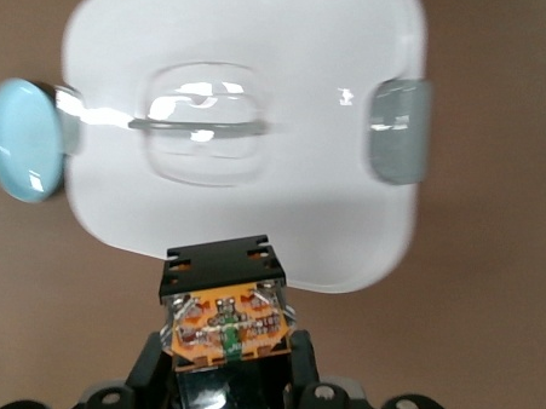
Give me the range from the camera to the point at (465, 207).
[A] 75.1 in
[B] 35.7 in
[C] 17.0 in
[C]
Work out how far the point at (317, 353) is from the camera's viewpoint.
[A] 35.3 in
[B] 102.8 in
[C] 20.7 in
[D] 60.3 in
[C]
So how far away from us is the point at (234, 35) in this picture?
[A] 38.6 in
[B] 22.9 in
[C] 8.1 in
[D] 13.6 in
[D]
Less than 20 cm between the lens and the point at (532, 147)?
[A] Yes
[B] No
[B]
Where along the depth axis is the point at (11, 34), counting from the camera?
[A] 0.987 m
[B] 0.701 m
[B]
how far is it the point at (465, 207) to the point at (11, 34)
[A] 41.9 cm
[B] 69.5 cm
[B]
